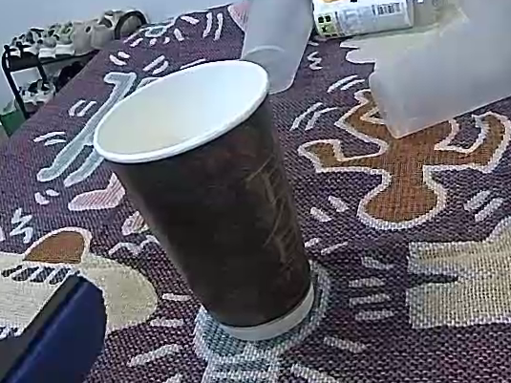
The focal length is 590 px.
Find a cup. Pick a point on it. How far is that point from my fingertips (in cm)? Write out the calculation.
Where the fingertips would meet: pixel (337, 269), depth ≈ 12.9 cm
Cup: pixel (193, 148), depth ≈ 23.4 cm
Ahead = object depth − fingertip depth = 23.4 − 12.9 = 10.5 cm
Right of the fingertips ≈ -5.8 cm
Down from the fingertips ≈ -2.0 cm
Total distance = √(ahead² + right² + down²) = √(10.5² + (-5.8)² + (-2.0)²) = 12.2 cm
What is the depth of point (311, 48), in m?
0.666
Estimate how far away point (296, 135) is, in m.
0.499
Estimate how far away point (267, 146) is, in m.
0.261
